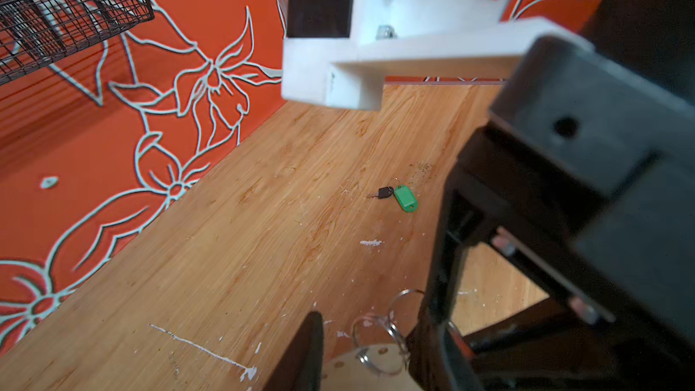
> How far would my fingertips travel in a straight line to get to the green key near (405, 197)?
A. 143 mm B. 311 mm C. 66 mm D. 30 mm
B.
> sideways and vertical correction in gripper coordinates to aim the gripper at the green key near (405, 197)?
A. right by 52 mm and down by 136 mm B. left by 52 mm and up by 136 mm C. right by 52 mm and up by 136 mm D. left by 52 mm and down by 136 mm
A.
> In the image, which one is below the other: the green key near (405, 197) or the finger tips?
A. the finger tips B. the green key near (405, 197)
A.
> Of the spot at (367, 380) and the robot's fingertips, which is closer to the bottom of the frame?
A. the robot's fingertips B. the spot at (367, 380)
B.
